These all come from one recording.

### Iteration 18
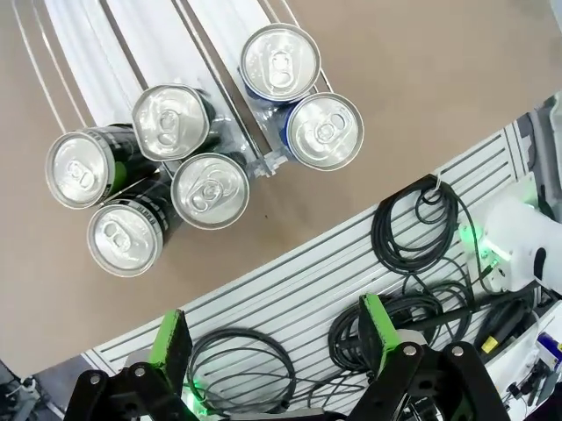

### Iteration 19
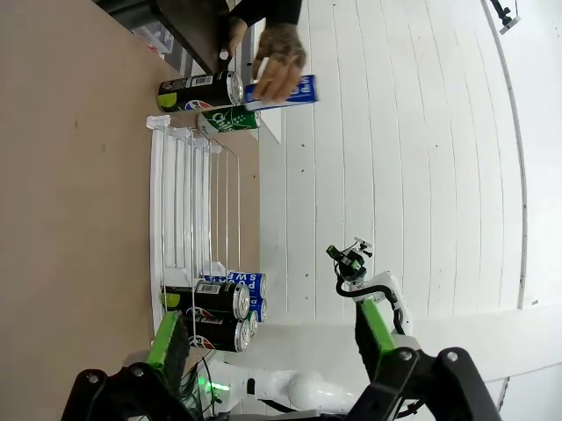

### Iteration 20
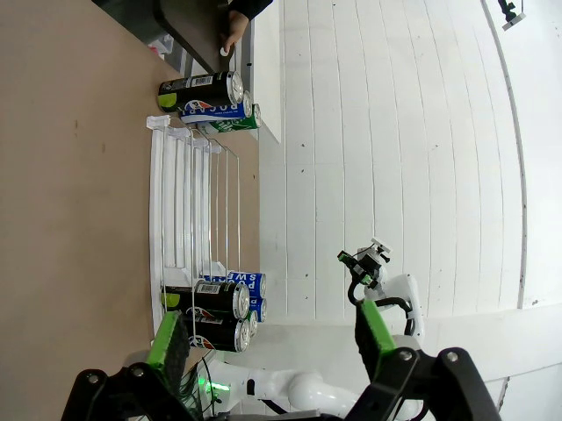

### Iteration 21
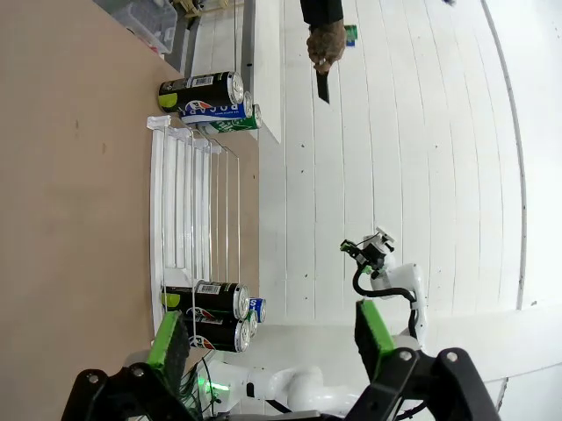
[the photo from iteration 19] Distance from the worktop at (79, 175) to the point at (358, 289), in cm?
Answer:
95.8 cm or so.
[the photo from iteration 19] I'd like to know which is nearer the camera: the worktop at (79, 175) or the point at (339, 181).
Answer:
The worktop at (79, 175) is in front.
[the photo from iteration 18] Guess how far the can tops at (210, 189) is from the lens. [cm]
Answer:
It's about 20.2 cm away.
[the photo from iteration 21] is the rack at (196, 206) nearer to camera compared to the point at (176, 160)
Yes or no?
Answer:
no
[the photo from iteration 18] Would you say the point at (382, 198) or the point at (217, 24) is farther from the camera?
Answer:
The point at (382, 198), it's more distant.
